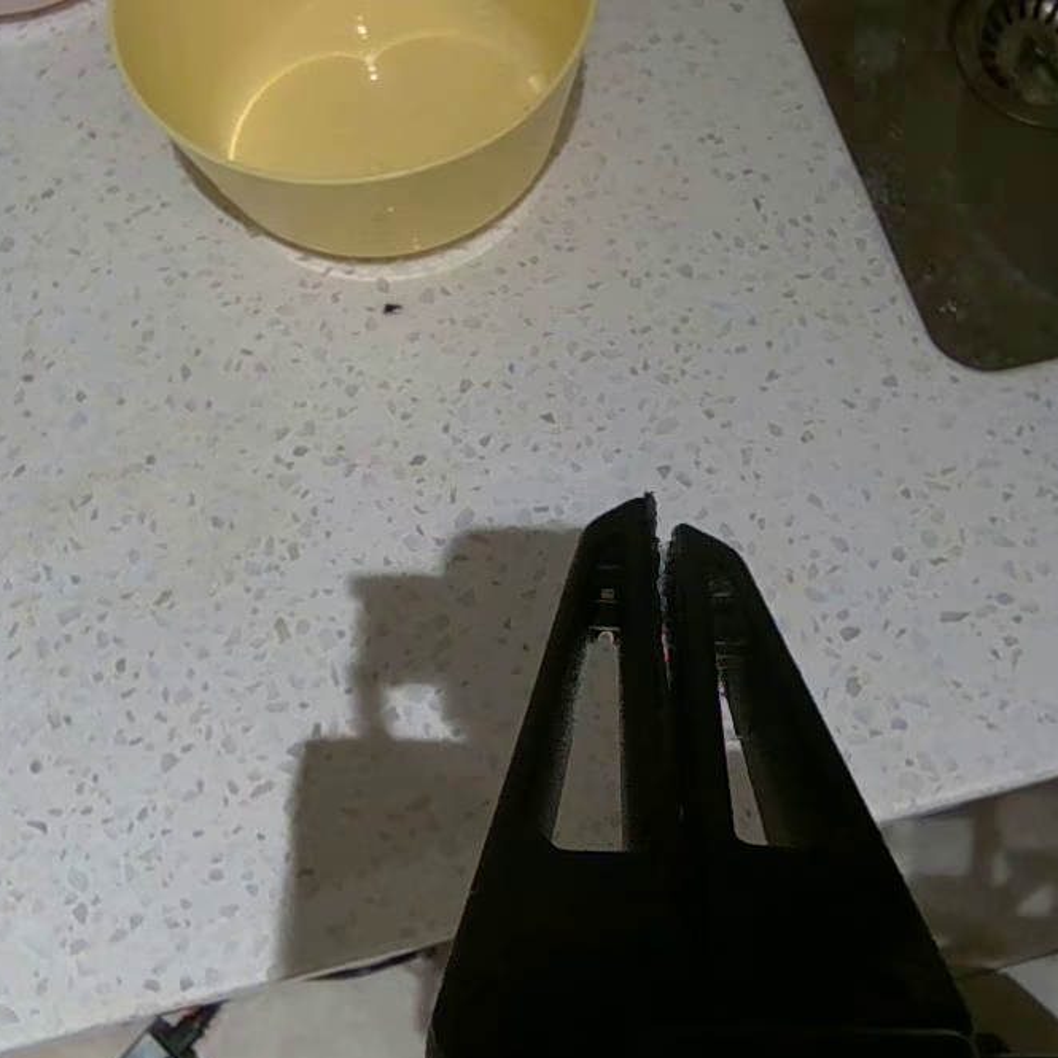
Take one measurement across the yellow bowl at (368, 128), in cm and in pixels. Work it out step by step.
Physical size ~ 10.2 cm
Edges: (164, 128), (557, 128)
Size in the image = 557 - 164 = 393 px
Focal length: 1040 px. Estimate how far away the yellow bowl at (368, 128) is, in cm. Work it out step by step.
Depth = focal length * physical size / size in the image = 1040 * 10.2 / 393 = 27.0 cm
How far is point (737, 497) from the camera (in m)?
0.26
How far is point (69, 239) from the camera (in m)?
0.29
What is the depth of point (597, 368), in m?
0.27
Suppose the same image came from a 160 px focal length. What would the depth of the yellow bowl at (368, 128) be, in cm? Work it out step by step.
Depth = focal length * physical size / size in the image = 160 * 10.2 / 393 = 4.2 cm
